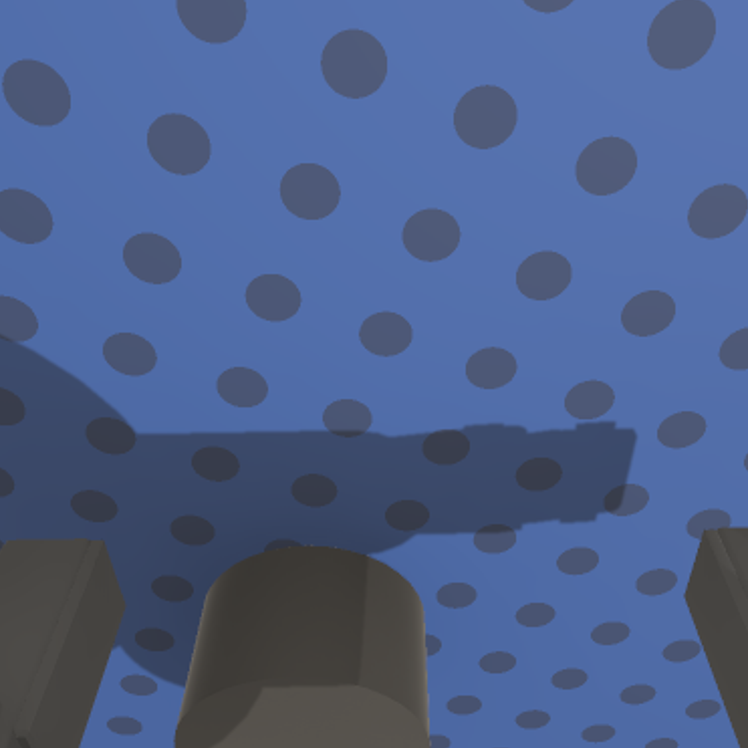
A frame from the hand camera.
Question: The cap near x=307, y=682 closer than 50 mm to the fingertips?
Answer: yes

Question: Fingertips to the point at x=563, y=71, what's the distance? No need to be exact.
Answer: approx. 58 mm

Question: How far in front of the end effector tip, along its axis, is the point at x=261, y=121? No need to be exact.
Answer: approx. 20 mm

Question: Sideways move to line up with the point at x=261, y=121, please. No need to be exact.
Answer: 15 mm left

